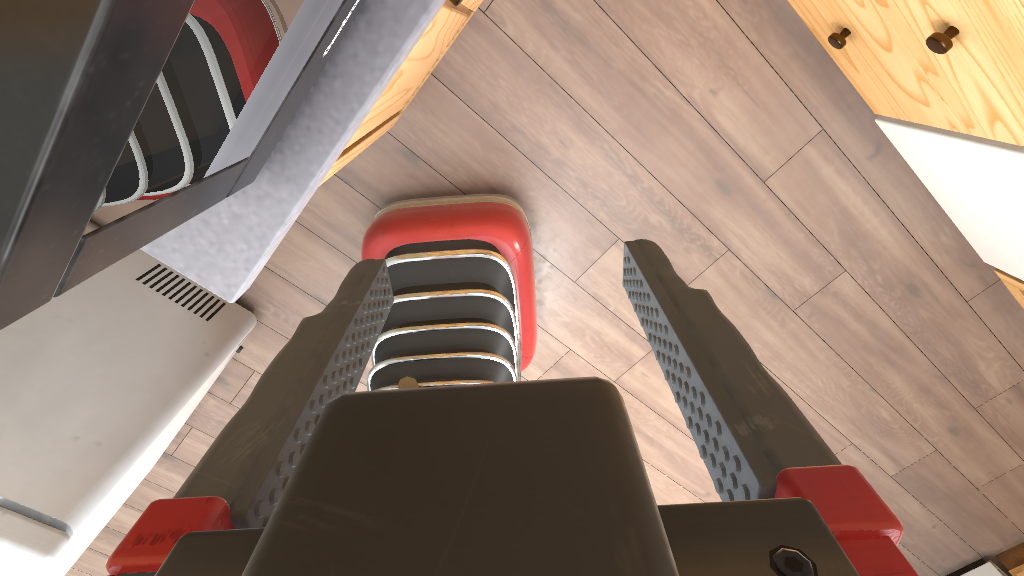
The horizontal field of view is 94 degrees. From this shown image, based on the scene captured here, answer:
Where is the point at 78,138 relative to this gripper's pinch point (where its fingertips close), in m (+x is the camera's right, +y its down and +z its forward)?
(-0.151, -0.047, 0.002)

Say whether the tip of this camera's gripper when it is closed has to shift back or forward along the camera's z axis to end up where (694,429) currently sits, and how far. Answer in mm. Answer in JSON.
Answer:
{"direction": "back", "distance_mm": 67}

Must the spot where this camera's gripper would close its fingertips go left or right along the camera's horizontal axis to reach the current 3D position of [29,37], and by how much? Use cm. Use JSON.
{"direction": "left", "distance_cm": 14.4}

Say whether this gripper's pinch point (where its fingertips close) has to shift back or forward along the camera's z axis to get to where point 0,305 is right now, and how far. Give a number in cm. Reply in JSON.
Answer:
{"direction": "forward", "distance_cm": 3.0}

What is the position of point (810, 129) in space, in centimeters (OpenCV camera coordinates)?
(80.3, -42.7, 130.1)

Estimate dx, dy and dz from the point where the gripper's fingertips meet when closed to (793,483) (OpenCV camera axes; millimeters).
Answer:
(44, 35, -96)

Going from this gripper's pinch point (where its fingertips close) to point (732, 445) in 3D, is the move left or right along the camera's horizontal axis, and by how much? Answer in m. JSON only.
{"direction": "right", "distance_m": 0.041}

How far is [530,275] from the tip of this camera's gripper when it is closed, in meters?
1.105

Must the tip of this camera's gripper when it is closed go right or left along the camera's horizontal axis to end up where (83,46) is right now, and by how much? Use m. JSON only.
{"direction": "left", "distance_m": 0.129}

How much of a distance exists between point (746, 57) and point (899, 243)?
0.769 m

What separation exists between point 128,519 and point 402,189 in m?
1.905

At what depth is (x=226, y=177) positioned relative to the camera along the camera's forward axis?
347 millimetres

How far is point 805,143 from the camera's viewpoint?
131.8cm

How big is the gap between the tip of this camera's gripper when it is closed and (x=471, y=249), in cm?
100.8

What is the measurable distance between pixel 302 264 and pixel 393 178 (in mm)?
406

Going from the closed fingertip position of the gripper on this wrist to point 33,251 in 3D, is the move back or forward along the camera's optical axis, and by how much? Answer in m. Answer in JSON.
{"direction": "forward", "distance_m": 0.025}

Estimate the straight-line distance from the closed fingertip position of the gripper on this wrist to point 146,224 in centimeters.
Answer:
23.5

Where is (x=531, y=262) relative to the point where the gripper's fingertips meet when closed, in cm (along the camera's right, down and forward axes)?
(5.4, -6.1, 110.6)

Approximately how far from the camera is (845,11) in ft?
2.997

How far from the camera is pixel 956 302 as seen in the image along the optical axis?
1555 millimetres
